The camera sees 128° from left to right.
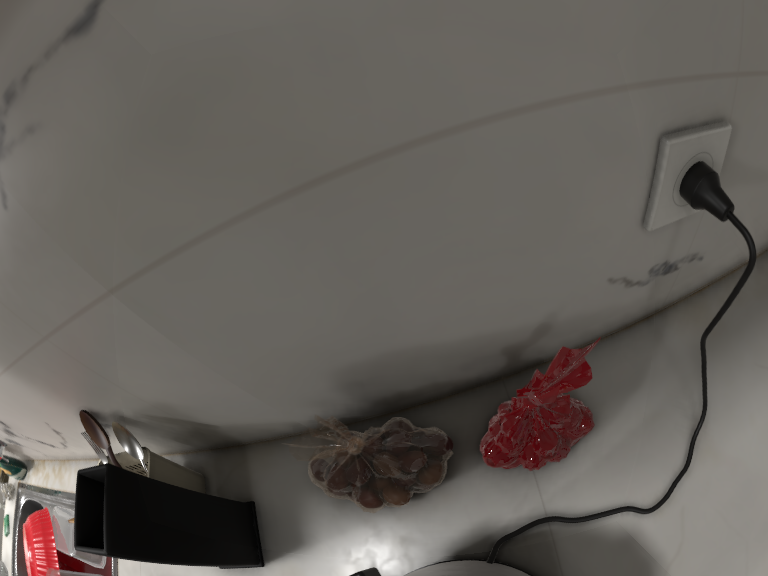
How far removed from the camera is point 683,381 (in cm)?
27.6

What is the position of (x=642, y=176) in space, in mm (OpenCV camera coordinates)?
(176, -76, 181)

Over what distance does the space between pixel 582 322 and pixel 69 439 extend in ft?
2.712

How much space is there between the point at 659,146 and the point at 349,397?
35.0 centimetres

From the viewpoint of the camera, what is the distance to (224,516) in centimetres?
30.3

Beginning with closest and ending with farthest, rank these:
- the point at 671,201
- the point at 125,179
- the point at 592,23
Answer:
the point at 592,23, the point at 125,179, the point at 671,201

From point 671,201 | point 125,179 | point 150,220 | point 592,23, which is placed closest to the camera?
point 592,23

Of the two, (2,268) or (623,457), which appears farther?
(623,457)

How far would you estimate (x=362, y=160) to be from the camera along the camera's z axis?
15.5cm

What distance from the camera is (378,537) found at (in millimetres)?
301

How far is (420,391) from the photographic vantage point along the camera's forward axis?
35.9 centimetres

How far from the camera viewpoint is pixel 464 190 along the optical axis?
176 mm

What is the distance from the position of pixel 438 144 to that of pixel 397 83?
37mm

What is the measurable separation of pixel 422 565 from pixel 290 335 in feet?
0.883

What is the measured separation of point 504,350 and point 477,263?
0.456ft

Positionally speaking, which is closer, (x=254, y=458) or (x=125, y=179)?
(x=125, y=179)

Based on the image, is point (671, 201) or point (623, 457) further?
point (623, 457)

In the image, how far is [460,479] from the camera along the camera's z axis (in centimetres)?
31.6

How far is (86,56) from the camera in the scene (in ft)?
0.275

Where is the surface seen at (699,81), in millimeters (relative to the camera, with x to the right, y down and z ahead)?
(201, -132, 124)

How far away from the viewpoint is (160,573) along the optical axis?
314 mm

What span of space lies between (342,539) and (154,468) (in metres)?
0.244

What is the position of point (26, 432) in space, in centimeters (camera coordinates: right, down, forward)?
(-73.8, 29.8, 38.8)
